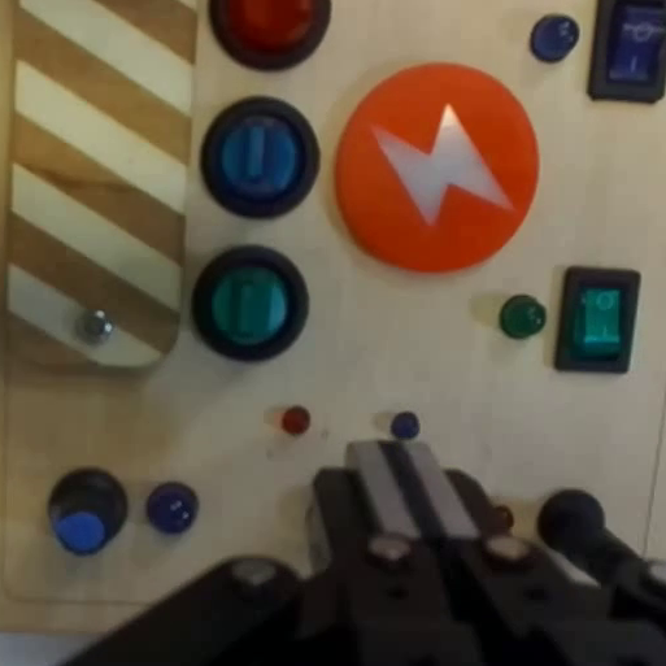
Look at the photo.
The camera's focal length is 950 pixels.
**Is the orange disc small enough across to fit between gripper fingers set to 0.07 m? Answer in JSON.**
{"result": true}

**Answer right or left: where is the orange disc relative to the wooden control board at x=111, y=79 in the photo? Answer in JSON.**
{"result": "right"}

